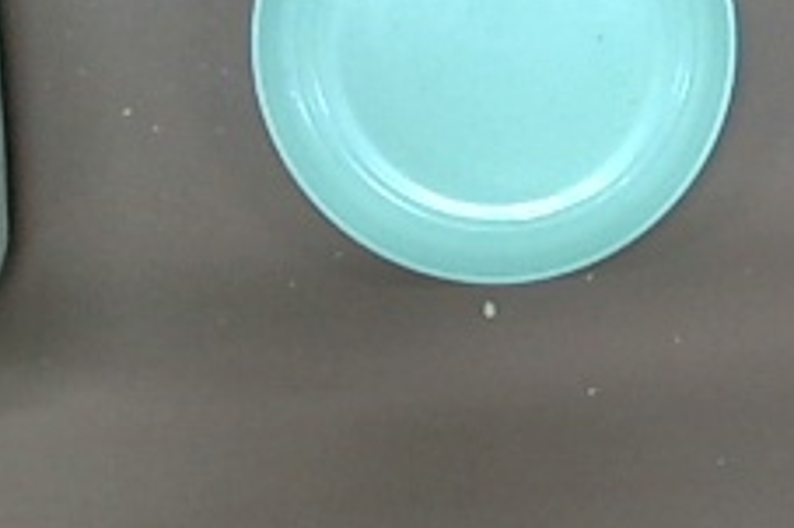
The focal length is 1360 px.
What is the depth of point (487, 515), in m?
0.60
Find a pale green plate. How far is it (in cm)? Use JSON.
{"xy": [491, 5], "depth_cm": 56.8}
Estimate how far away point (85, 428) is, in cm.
59.5
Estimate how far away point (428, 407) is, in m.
0.60
